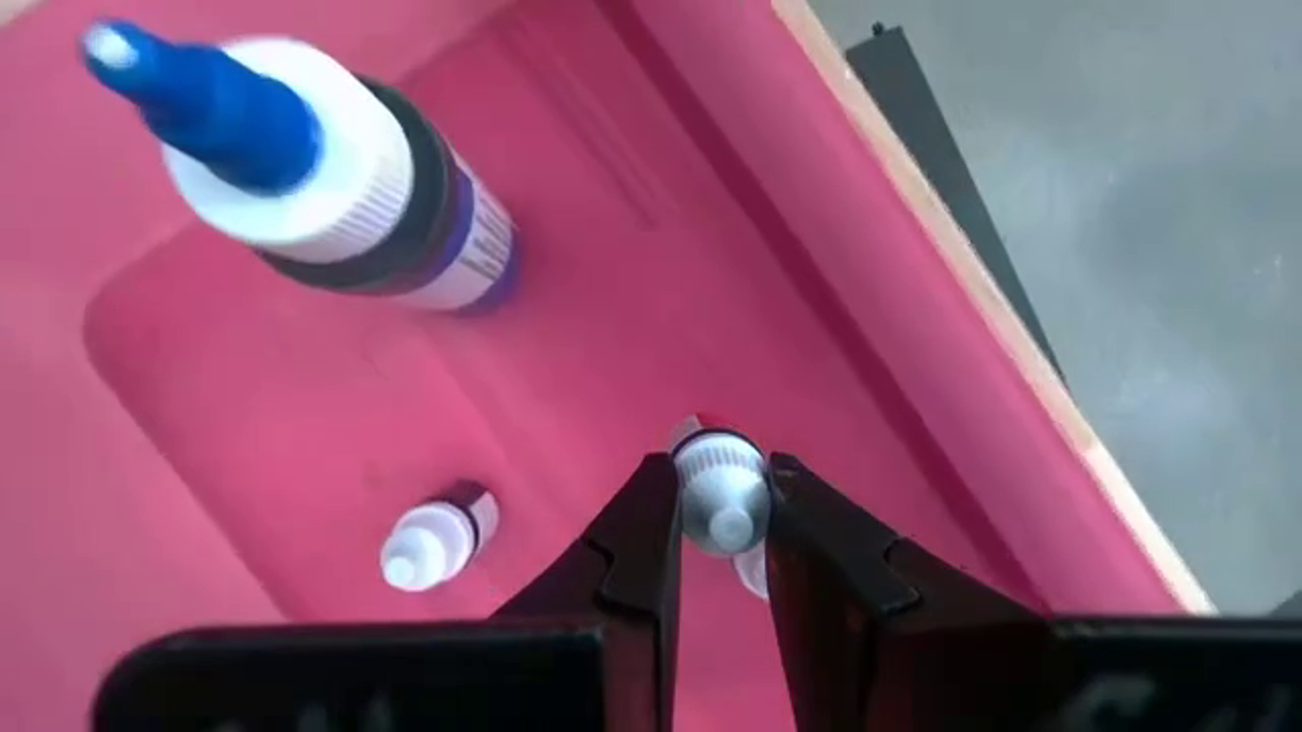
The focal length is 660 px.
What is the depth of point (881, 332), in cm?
16.1
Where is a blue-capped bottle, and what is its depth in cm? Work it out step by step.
Pixel: (338, 175)
Edge pixels: (246, 245), (345, 68)
Span in pixels = √((345 − 246)² + (245 − 68)²) = 203 px
Actual span ≈ 2.7 cm
Distance = focal length × actual span ÷ span in pixels = 660 × 2.7 ÷ 203 = 8.8 cm
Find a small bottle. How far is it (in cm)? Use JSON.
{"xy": [721, 495], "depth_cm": 9.6}
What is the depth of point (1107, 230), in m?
1.024
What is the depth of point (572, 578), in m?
0.065
